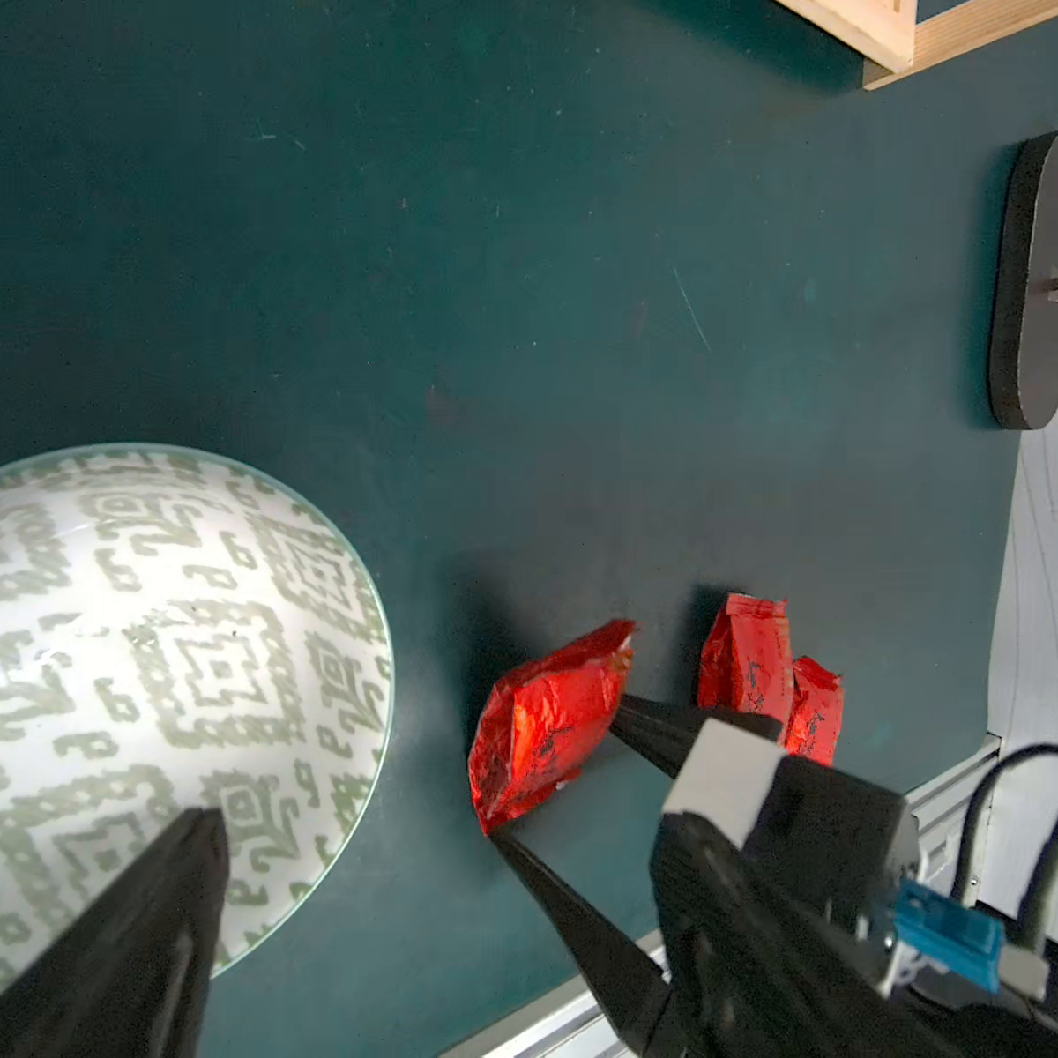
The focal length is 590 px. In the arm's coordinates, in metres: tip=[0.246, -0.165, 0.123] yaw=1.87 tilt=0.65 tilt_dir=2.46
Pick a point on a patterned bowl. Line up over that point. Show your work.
Patterned bowl: at (62, 697)
Where the gripper would land: (275, 664)
Gap right in the picture ≈ -0.052 m
Gap up in the picture ≈ -0.001 m
Picture right, in the arm's axes = (cos(yaw), sin(yaw)) = (cos(1.87), sin(1.87)) = (-0.295, 0.956)
Picture up, in the arm's axes = (-sin(yaw), cos(yaw)) = (-0.956, -0.295)
Move = gap right * picture right + gap up * picture up = -0.052 * (-0.295, 0.956) + (-0.001) * (-0.956, -0.295) = (0.016, -0.049) m
Target = tip + move = (0.246, -0.165) + (0.016, -0.049) = (0.262, -0.214) m
Distance to move = sqrt(0.016^2 + (-0.049)^2) = 0.052 m
Already lined up (within 0.02 m)? 0.052 >= 0.02, so no
